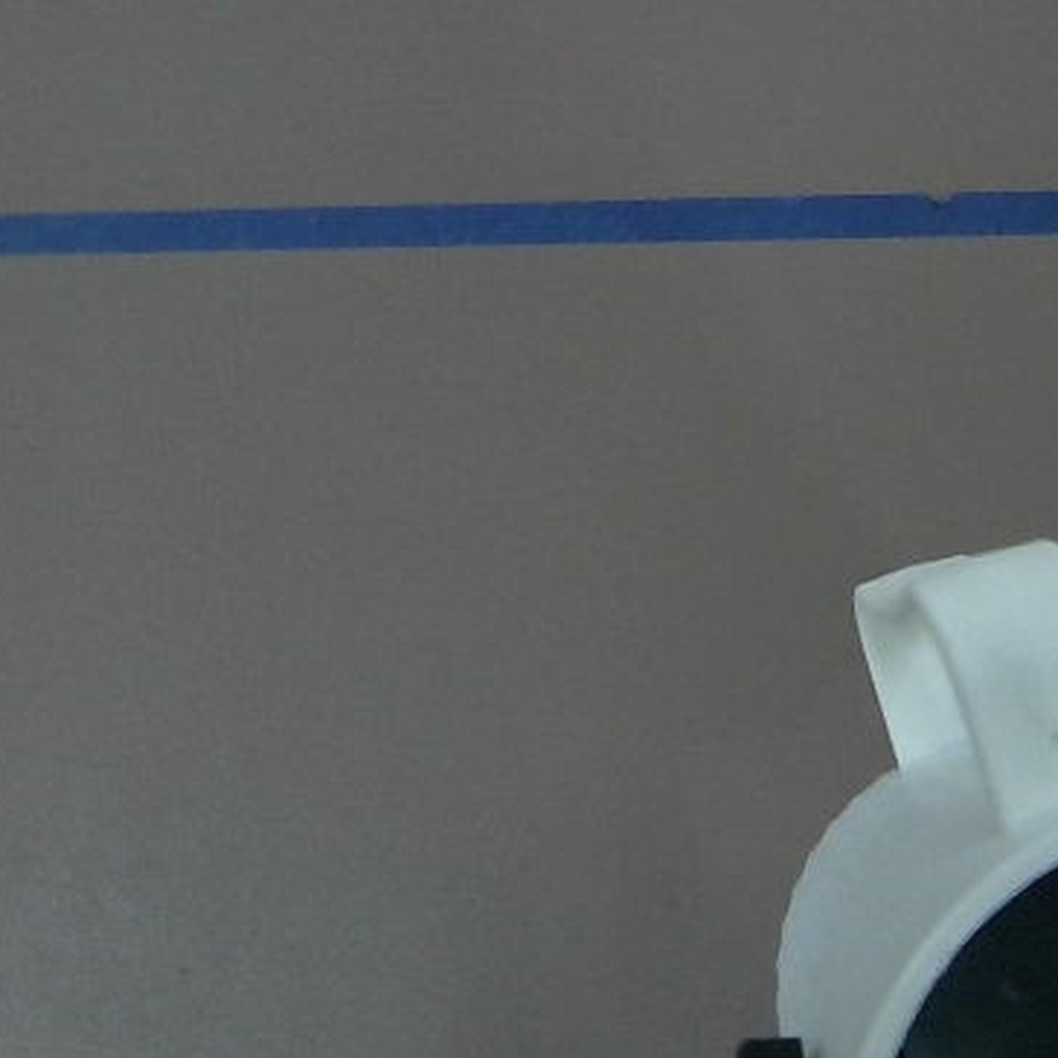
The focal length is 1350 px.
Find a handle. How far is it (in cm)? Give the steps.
Position in the image: (995, 655)
Endpoints: (967, 559), (1041, 807)
Size in the image = √((1041 − 967)² + (807 − 559)²) = 259 px
True size ≈ 3.1 cm
Depth = focal length × true size ÷ size in the image = 1350 × 3.1 ÷ 259 = 16.2 cm
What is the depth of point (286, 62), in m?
0.317
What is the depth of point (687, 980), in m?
0.316
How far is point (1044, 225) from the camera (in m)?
0.297
